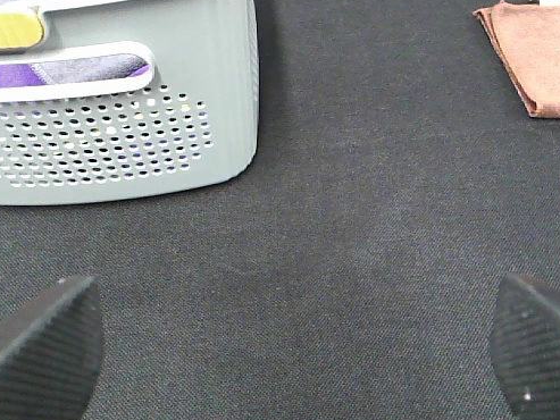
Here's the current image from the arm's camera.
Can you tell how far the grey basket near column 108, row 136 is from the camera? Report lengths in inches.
It's 14.5 in away.
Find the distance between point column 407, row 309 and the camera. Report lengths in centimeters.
The camera is 37.1 cm from point column 407, row 309.
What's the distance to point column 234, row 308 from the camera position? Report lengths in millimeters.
378 mm or so.
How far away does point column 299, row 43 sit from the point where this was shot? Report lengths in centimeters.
Maybe 53.6 cm.
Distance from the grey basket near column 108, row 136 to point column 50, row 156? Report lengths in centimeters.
It's about 4.5 cm.
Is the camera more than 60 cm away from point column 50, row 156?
no
